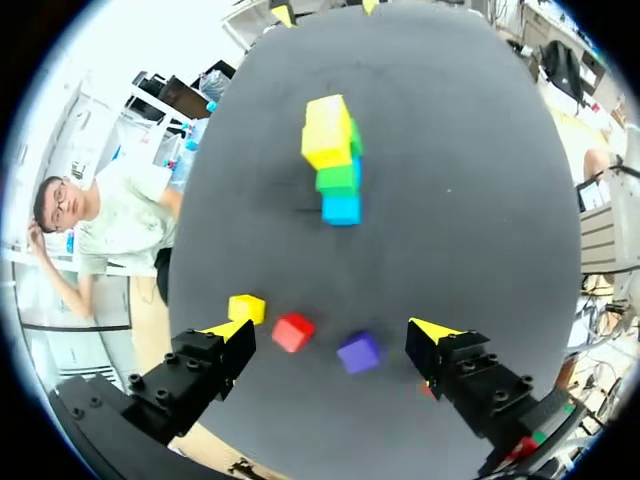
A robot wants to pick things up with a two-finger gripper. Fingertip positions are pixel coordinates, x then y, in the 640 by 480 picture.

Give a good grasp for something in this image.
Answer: [[270, 325], [326, 333]]

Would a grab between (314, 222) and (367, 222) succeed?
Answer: No

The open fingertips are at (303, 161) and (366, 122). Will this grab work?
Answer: Yes

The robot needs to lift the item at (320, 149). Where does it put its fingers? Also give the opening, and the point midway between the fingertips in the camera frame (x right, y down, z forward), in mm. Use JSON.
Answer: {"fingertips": [[305, 161], [365, 155]], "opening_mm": 57, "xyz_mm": [4, -78, 178]}

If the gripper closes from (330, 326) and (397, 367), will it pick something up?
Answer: Yes

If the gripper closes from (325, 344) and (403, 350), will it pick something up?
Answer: Yes

